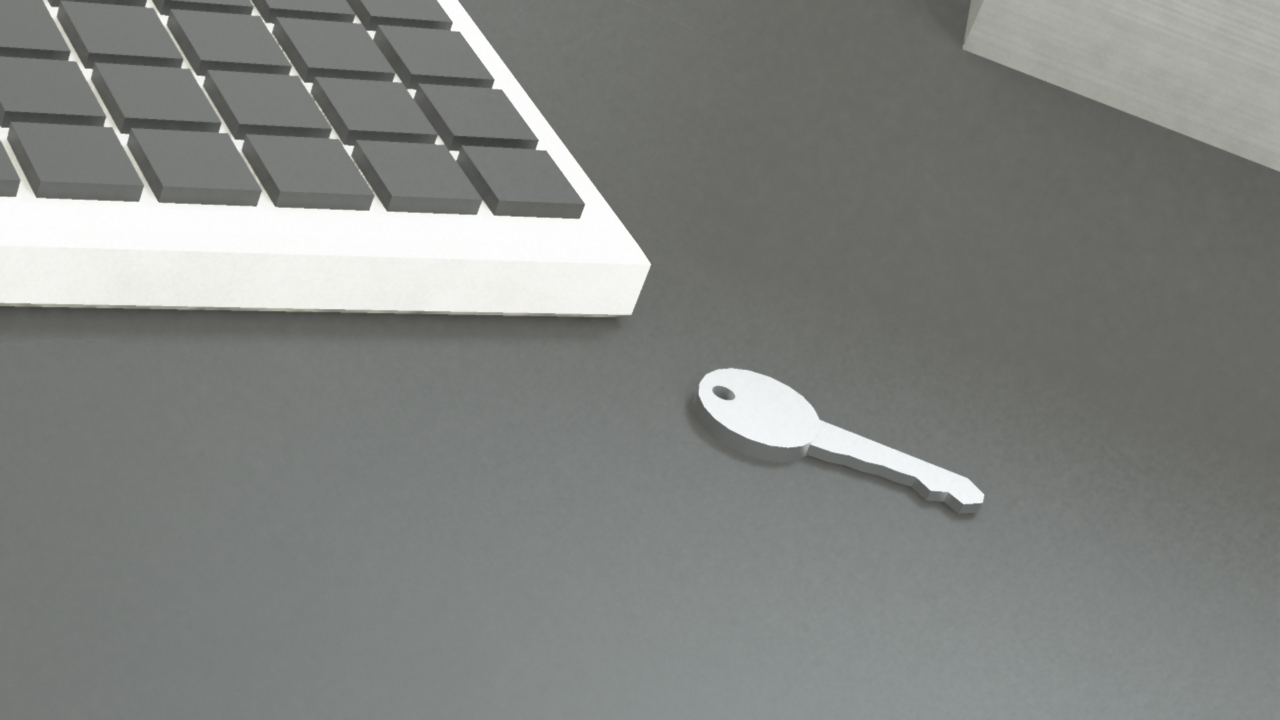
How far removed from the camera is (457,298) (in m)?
0.461

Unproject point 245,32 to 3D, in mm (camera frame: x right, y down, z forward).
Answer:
(-65, -54, 484)

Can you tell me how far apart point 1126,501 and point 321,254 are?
14.1 cm

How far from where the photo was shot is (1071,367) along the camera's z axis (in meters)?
0.519

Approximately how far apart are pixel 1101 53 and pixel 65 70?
248 mm

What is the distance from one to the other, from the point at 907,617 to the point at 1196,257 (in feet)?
0.540

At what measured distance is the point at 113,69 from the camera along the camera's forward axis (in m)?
0.459

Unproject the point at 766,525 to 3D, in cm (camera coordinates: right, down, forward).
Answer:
(1.9, 2.5, 44.4)

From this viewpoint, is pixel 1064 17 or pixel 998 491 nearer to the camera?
pixel 998 491

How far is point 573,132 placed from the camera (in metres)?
0.531

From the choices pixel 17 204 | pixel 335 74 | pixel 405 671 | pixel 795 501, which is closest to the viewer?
pixel 405 671

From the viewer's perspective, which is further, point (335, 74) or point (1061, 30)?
point (1061, 30)

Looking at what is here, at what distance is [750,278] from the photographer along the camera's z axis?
50.7 cm

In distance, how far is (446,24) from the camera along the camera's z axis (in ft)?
1.680

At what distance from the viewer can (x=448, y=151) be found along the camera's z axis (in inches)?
18.61

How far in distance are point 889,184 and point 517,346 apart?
11.8 centimetres

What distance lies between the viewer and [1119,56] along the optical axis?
0.616 metres
